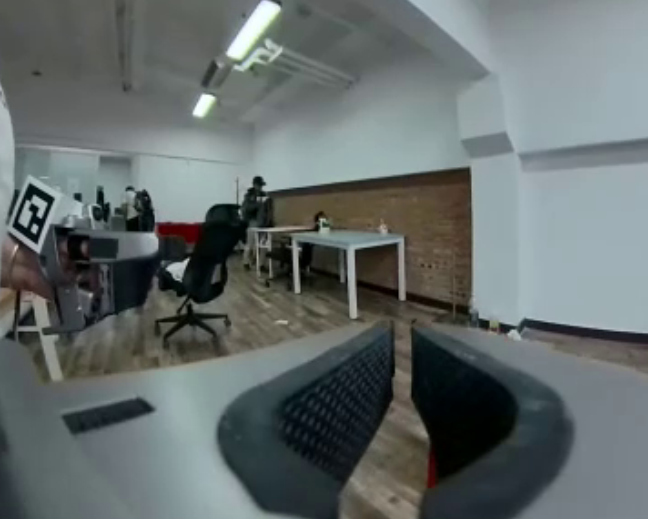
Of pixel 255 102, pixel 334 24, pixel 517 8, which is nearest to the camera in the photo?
pixel 517 8

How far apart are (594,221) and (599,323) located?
793 mm

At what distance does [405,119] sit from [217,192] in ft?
15.687

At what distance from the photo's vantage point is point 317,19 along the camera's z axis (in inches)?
96.50

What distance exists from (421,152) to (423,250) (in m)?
1.034

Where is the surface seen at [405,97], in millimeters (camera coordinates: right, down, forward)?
(809, -1719, 2516)

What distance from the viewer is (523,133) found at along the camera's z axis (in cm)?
156.6

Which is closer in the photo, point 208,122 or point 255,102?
point 255,102

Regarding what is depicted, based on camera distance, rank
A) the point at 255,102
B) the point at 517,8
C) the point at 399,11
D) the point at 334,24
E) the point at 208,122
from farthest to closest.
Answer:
the point at 208,122, the point at 255,102, the point at 334,24, the point at 517,8, the point at 399,11

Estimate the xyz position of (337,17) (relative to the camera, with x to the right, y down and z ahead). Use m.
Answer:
(-0.005, -2.399, 2.141)

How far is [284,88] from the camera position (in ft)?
13.682

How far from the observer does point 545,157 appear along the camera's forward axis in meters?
1.579

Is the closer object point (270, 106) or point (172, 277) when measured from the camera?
point (172, 277)

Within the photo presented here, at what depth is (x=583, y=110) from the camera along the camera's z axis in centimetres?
115.2

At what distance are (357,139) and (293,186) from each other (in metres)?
1.764

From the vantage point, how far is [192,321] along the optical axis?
2391 mm

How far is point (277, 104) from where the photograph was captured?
4.956 meters

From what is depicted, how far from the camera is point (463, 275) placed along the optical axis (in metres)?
2.422

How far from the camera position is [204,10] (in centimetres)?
244.5

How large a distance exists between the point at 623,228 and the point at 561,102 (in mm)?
1042

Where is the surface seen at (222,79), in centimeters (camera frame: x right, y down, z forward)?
(-149.5, -230.1, 326.1)

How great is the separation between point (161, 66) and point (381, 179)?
4203 millimetres

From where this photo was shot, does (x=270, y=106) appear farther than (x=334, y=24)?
Yes
